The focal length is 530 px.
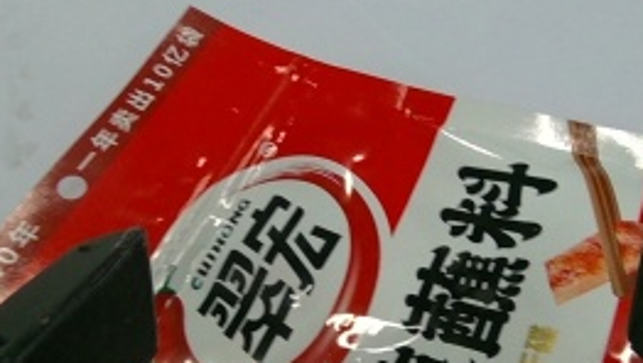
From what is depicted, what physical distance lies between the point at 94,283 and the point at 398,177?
0.328 feet

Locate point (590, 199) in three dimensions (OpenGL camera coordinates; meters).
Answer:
(0.069, -0.005, -0.134)

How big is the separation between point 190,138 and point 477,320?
0.104 m

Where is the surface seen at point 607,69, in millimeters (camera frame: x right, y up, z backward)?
(93, 36, -172)

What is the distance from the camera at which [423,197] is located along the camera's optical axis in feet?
0.494

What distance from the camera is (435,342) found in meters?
0.126

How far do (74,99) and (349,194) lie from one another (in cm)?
12.1

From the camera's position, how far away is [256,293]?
5.66 inches

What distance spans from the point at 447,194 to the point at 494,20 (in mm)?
81

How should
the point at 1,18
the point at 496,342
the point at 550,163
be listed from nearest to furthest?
1. the point at 496,342
2. the point at 550,163
3. the point at 1,18

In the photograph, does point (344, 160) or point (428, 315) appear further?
point (344, 160)

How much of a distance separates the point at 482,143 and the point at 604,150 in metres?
0.033

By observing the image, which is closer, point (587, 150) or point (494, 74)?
point (587, 150)

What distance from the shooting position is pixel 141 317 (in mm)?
86

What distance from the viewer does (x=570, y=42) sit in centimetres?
18.1

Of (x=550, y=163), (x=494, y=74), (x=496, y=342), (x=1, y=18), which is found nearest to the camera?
(x=496, y=342)

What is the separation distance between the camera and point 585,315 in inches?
4.54

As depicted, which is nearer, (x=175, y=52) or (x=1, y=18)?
(x=175, y=52)

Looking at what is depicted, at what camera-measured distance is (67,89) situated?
0.213m

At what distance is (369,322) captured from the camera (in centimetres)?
13.3

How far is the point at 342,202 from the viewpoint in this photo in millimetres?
156

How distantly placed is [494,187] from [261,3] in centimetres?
12.8

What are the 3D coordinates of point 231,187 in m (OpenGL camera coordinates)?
(-0.027, -0.002, -0.163)
